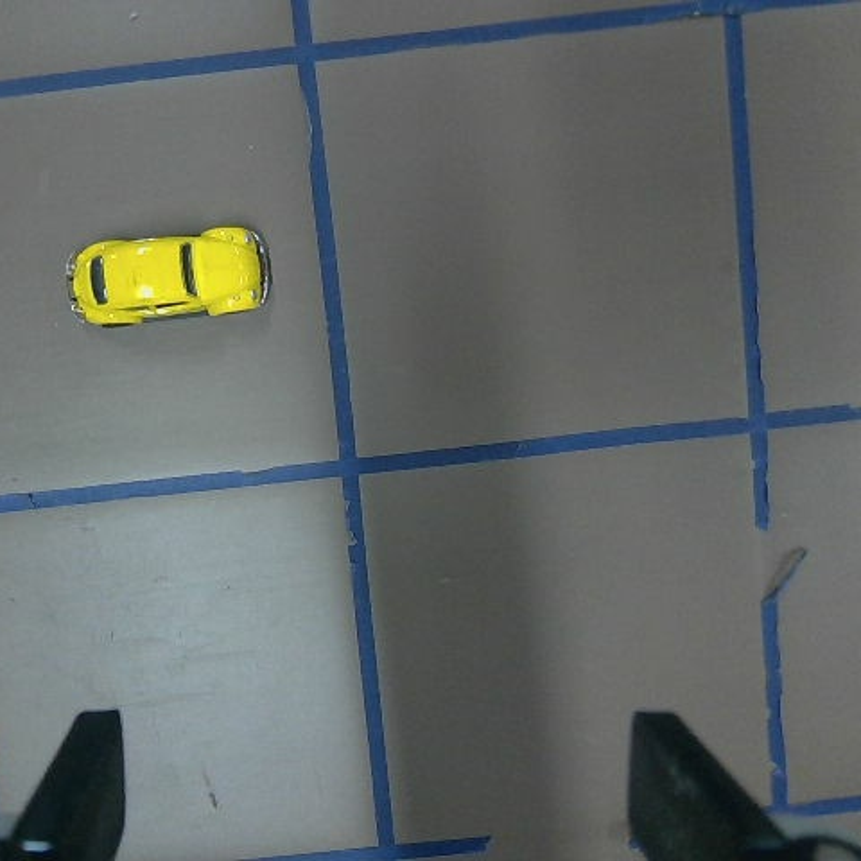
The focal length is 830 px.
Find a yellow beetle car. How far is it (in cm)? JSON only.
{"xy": [128, 282], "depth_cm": 45.7}
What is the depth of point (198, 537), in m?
0.497
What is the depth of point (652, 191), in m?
0.479
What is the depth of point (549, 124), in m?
0.477
